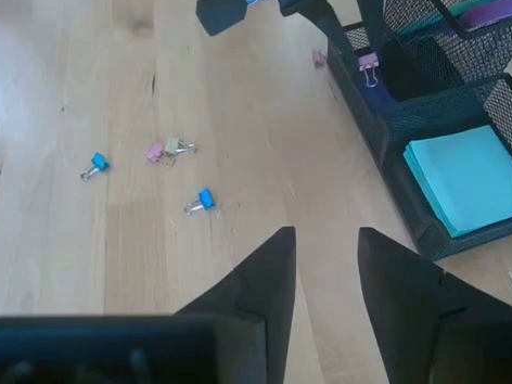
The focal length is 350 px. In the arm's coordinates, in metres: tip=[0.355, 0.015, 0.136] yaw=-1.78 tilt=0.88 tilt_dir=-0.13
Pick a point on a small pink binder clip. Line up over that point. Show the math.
Small pink binder clip: pixel (368, 62)
Spot straight below the gripper: (334, 321)
Gap right in the image ≈ 0.038 m
Gap up in the image ≈ 0.202 m
Image right, in the arm's axes = (cos(yaw), sin(yaw)) = (cos(-1.78), sin(-1.78)) = (-0.208, -0.978)
Image up, in the arm's axes = (-sin(yaw), cos(yaw)) = (0.978, -0.208)
Move = gap right · image right + gap up · image up = 0.038 · (-0.208, -0.978) + 0.202 · (0.978, -0.208) = (0.190, -0.079) m
Goal = tip + move = (0.355, 0.015) + (0.190, -0.079) = (0.545, -0.064) m
Length of the move = √(0.190² + (-0.079)²) = 0.206 m
Lined up to begin with (within 0.02 m)? 0.206 ≥ 0.02, so no
